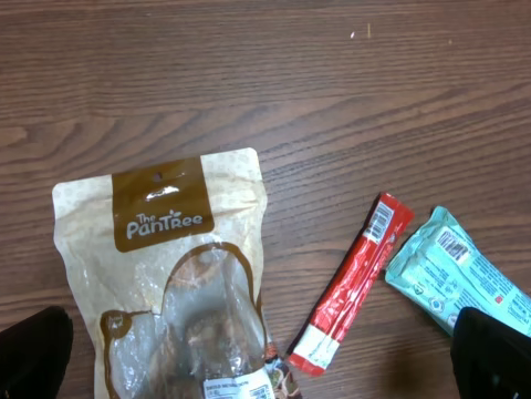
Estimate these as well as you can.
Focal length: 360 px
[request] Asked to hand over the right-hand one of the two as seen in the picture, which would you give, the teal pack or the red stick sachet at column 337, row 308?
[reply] the teal pack
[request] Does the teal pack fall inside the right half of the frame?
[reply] yes
